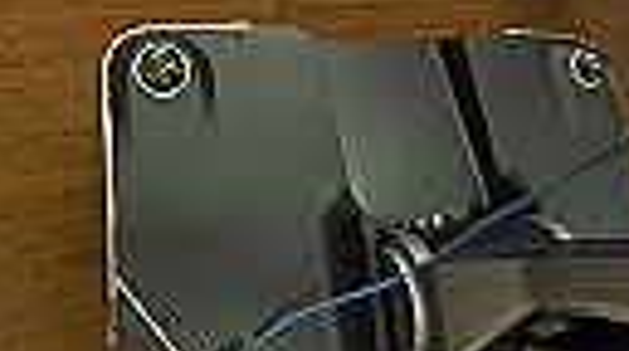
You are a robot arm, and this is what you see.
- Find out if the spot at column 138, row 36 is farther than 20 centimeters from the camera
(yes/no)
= Yes.
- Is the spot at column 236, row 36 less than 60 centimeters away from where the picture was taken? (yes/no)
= Yes.
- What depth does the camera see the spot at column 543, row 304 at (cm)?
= 27.5
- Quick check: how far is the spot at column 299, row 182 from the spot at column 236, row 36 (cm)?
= 16.5
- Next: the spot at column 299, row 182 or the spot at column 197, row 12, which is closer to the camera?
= spot at column 299, row 182
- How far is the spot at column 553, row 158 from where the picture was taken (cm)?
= 54.6
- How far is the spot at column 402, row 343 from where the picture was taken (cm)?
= 36.2
